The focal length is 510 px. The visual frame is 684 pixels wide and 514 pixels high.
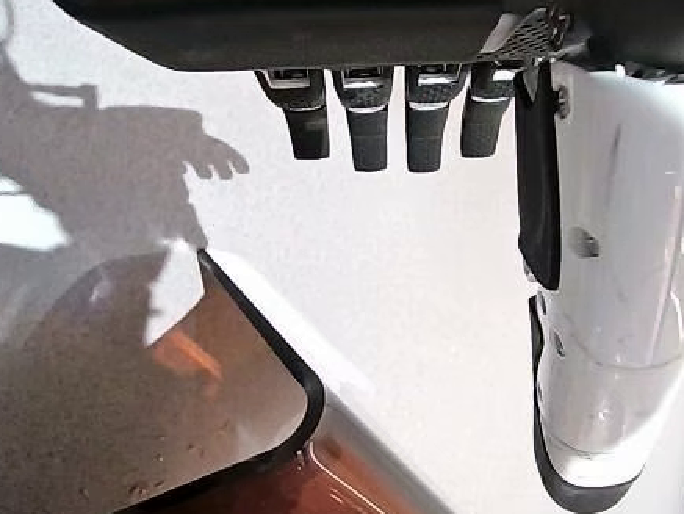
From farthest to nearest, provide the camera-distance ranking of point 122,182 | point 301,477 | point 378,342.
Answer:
1. point 378,342
2. point 122,182
3. point 301,477

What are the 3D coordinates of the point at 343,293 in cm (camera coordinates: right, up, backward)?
(0.3, -4.6, -67.8)

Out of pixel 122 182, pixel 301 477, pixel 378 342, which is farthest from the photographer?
pixel 378 342

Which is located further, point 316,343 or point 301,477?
point 316,343

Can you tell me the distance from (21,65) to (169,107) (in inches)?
5.06

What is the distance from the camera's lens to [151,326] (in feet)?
1.81

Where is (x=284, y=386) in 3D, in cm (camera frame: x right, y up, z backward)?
(-3.1, -6.9, -29.2)

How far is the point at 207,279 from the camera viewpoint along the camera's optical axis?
55.0 cm

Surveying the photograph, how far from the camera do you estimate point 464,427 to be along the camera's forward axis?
82.0 cm

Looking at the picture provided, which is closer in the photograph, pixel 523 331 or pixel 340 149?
pixel 340 149

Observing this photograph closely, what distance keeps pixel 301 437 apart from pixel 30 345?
1.180ft

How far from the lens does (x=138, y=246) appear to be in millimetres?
537

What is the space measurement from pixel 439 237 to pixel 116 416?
462mm

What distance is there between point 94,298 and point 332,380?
301 mm

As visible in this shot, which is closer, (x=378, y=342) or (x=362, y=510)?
(x=362, y=510)

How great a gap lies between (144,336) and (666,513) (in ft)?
4.10

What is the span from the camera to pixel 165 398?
567 mm

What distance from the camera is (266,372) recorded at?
32.3cm

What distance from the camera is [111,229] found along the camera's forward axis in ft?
1.72

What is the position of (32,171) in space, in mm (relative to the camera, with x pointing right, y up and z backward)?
(-280, 80, -484)

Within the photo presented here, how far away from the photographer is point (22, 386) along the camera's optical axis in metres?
0.50

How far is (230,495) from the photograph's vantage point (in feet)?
0.88

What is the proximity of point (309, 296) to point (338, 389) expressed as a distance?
13.4cm
